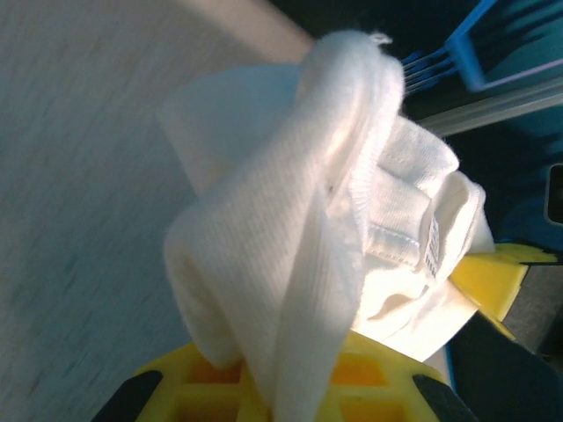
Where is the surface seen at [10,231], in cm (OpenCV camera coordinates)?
(-12.6, 1.0, 15.8)

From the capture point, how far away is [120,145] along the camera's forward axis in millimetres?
209

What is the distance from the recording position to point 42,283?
165 millimetres

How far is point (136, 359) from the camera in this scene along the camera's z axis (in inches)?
7.65

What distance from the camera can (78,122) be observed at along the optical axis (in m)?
0.19

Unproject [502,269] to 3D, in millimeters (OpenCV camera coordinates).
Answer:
(125, 33, 191)

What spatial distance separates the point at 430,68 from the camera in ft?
1.80

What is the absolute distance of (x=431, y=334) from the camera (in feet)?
0.65

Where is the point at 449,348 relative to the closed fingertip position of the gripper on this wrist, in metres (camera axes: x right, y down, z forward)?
(0.357, 0.259, 0.628)

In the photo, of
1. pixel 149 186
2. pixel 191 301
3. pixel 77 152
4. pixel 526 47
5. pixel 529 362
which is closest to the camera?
pixel 191 301

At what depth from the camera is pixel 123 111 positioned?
21.5cm

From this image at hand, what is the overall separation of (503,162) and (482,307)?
611 mm

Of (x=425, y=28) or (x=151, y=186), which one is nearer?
(x=151, y=186)

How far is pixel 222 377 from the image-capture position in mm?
65

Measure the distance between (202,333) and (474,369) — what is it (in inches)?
31.83

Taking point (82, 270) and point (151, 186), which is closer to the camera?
point (82, 270)

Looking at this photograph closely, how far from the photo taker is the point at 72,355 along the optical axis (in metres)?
0.17

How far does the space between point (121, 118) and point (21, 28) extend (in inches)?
2.47

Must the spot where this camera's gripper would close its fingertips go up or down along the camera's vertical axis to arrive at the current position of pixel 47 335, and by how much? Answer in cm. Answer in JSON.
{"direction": "down", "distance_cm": 2.6}

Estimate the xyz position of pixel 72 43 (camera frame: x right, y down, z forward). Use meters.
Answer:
(-0.121, -0.097, 0.197)

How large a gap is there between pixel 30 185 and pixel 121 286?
70mm

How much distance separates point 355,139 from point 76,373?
0.18 meters

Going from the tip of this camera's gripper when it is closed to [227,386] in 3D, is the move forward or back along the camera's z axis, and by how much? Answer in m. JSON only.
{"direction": "back", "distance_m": 0.033}

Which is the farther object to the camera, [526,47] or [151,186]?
[526,47]

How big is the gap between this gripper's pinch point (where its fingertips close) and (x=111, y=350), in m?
0.14

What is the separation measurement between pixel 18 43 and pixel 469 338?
2.694 feet

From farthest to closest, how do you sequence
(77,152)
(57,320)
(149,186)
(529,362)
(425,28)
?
1. (529,362)
2. (425,28)
3. (149,186)
4. (77,152)
5. (57,320)
